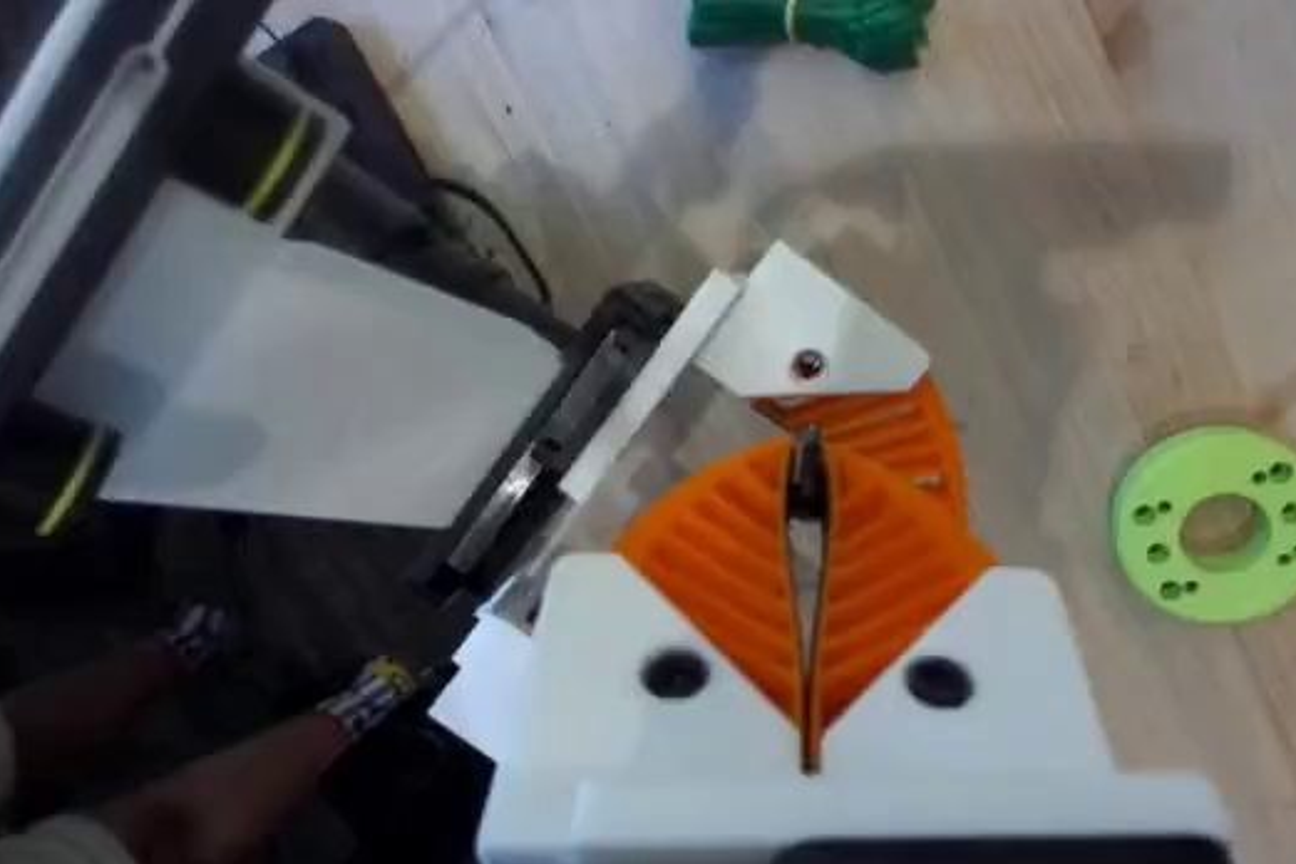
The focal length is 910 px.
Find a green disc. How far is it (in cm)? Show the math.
Position in the image: (1220, 460)
Edge pixels: (1224, 428), (1224, 621)
Size in pixels = 621 − 428 = 193 px
Real size ≈ 8.8 cm
Distance = focal length × real size / size in pixels = 910 × 8.8 / 193 = 41.5 cm
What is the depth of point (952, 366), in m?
0.412
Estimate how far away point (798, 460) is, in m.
0.169
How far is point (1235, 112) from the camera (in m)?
0.368
